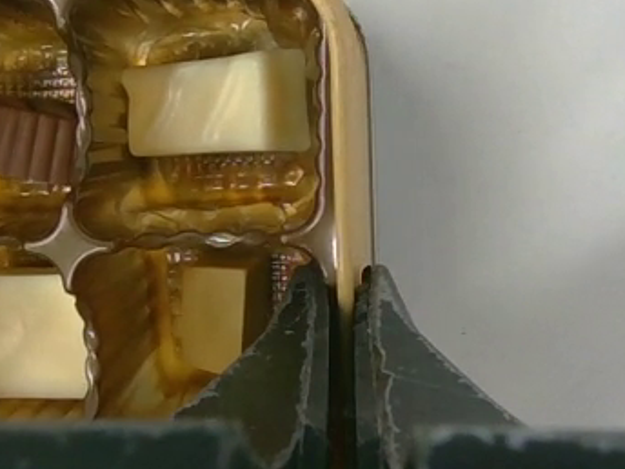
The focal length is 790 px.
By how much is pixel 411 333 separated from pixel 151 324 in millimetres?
78

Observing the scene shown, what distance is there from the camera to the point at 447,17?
0.20 m

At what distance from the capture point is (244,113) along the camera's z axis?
5.89 inches

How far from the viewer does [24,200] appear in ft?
0.56

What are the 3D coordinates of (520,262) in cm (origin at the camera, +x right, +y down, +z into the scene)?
(5.5, 0.7, 20.4)

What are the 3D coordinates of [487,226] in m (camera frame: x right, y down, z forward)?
(0.046, -0.002, 0.203)

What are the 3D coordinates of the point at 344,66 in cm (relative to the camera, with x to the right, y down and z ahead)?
(0.5, -2.8, 12.8)

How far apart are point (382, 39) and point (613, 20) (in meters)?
0.06

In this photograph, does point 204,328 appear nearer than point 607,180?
Yes

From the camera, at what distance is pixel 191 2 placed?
5.66 inches

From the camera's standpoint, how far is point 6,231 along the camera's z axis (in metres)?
0.16

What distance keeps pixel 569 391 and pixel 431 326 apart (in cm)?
4.1

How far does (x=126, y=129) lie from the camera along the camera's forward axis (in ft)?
0.52

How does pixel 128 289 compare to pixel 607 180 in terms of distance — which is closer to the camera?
pixel 128 289

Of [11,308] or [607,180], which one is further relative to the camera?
[607,180]

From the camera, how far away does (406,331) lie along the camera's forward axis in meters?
0.11

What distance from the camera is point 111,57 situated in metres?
0.15

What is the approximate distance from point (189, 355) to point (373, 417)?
0.09 metres

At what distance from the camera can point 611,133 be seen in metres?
0.20

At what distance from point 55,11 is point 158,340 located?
0.07 m

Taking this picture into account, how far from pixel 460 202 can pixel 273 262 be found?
6.3 centimetres
